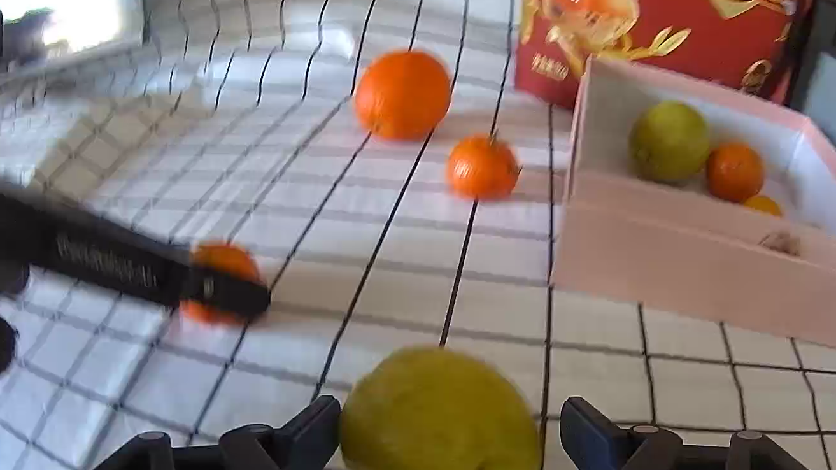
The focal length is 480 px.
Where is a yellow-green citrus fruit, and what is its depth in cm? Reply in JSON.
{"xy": [441, 440], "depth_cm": 10.9}
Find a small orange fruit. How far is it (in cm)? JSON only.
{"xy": [735, 170], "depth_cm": 28.1}
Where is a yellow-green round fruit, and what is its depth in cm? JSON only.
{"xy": [668, 142], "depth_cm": 28.3}
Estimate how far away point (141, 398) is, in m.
0.186
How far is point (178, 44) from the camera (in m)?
0.443
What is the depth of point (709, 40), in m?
0.297
